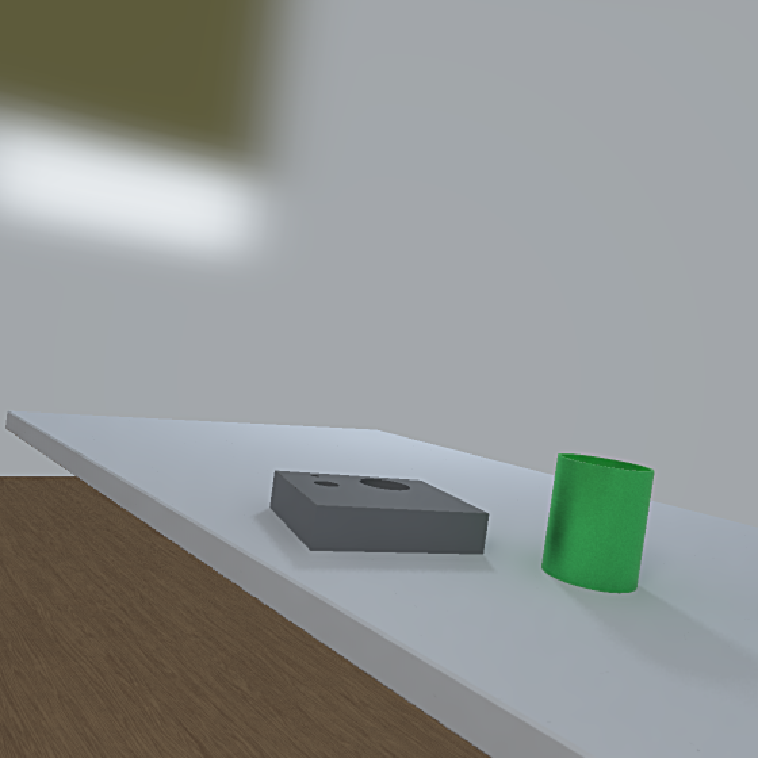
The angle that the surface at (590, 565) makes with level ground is 90 deg.
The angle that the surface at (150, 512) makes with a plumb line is 0 deg.
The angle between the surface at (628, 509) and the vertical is 0 deg.
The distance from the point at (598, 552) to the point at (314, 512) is 234 mm.
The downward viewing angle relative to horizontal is 1 deg.
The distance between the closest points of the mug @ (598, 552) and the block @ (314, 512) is 52 mm.
